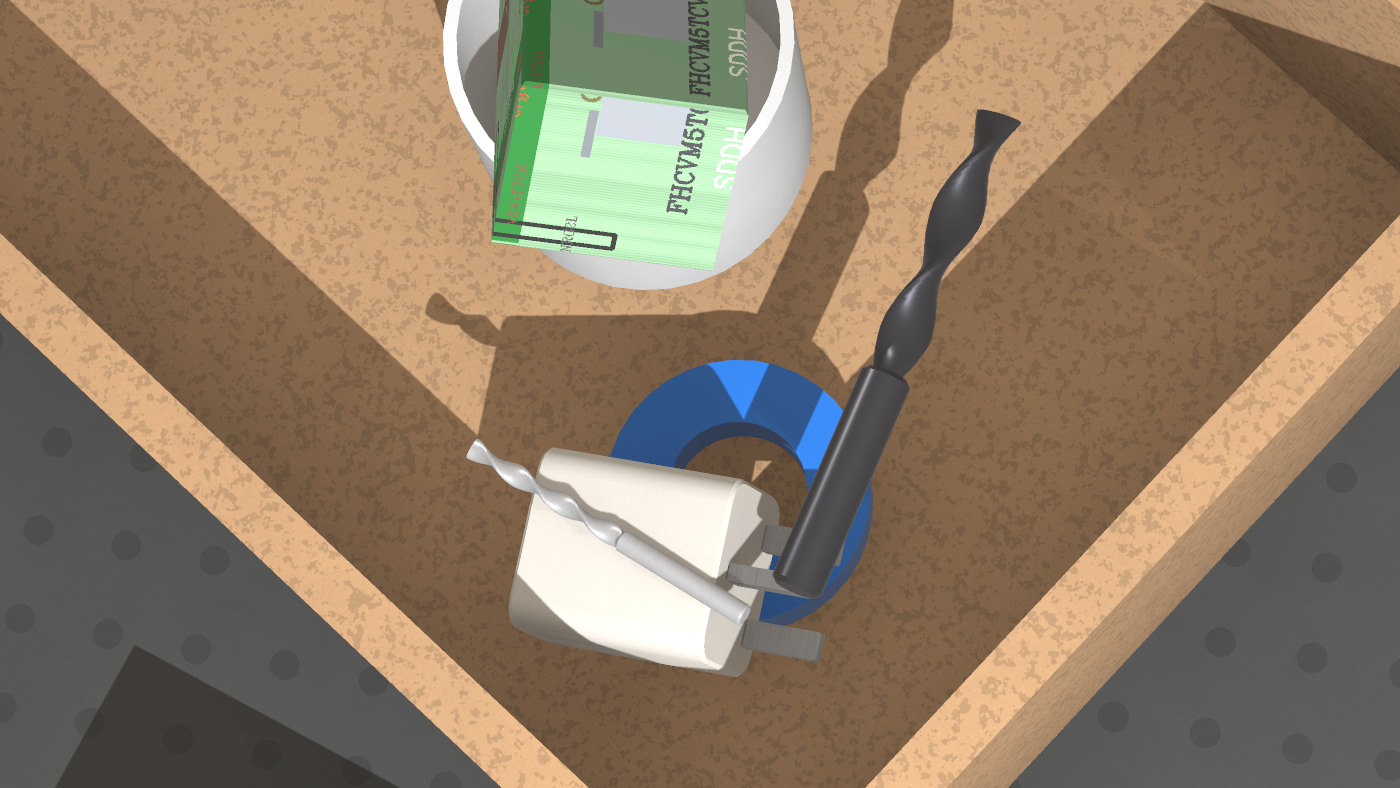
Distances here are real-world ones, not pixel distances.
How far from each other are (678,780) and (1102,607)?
0.153 m

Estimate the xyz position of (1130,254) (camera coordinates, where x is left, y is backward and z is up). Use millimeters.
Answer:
(-101, -1129, 33)

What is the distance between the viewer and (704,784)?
111.3 cm

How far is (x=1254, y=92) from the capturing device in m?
1.134

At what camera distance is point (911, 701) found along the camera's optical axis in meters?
1.113

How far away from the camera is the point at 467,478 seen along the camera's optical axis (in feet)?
3.707

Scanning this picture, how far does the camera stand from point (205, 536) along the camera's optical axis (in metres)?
1.135

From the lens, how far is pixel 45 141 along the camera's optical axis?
1.152 metres

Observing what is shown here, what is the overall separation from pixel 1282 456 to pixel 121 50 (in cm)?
30.1

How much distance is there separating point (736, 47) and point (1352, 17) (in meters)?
0.165

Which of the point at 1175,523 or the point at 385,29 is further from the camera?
the point at 385,29

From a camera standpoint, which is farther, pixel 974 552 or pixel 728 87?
pixel 974 552

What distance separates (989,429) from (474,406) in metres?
0.121

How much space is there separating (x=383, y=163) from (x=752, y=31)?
0.093m

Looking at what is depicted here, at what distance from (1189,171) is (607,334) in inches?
5.58

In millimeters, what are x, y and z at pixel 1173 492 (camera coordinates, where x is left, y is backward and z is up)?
(-98, -999, -20)

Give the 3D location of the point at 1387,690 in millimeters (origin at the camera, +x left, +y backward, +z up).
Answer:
(-158, -1109, -68)

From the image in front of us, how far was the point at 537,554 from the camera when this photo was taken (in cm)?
107.2

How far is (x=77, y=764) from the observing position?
1127 millimetres

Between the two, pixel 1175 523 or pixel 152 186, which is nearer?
pixel 1175 523

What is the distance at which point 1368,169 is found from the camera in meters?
1.128
